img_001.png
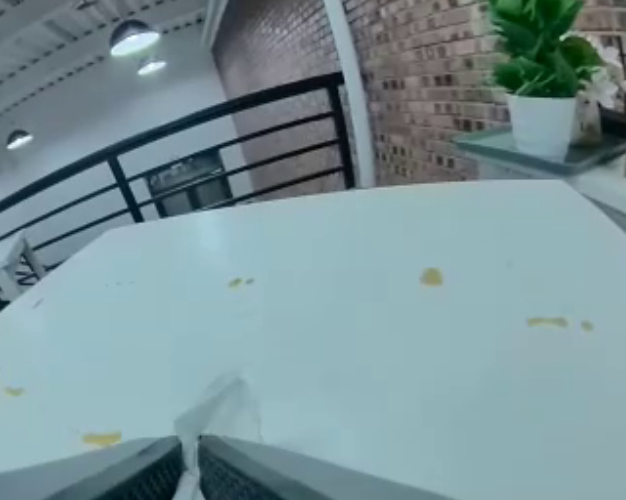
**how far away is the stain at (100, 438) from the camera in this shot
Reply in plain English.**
123 millimetres from the camera.

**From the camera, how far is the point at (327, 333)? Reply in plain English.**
Approximately 198 millimetres.

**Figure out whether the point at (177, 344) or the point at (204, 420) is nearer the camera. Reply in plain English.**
The point at (204, 420), by the look of it.

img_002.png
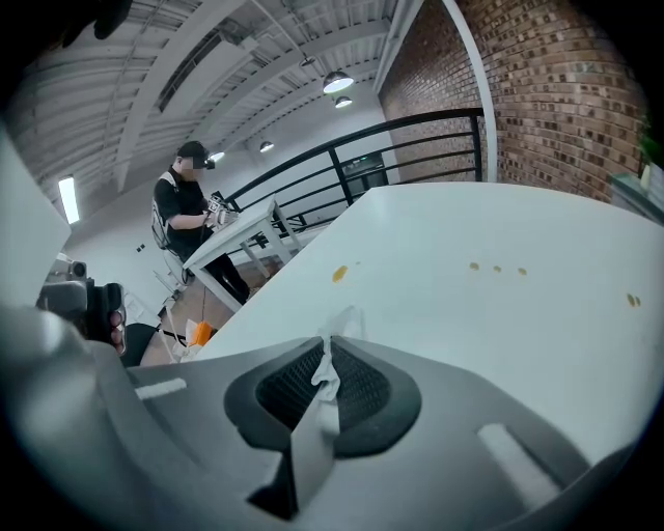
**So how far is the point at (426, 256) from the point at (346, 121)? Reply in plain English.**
My estimate is 6313 millimetres.

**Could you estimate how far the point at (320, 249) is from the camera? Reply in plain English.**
About 234 millimetres.

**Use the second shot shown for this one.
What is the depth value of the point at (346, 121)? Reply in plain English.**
About 4321 millimetres.

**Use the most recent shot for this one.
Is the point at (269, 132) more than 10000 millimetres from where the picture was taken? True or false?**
false

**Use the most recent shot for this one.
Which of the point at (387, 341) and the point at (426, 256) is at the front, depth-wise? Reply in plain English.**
The point at (387, 341).

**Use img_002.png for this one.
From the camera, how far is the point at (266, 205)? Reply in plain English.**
Looks like 879 millimetres.

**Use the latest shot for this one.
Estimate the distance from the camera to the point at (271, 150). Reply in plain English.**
5084 millimetres, roughly.

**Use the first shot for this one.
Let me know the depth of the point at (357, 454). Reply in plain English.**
Close to 124 millimetres.

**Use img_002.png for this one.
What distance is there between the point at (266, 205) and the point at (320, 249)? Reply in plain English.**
The distance is about 802 millimetres.

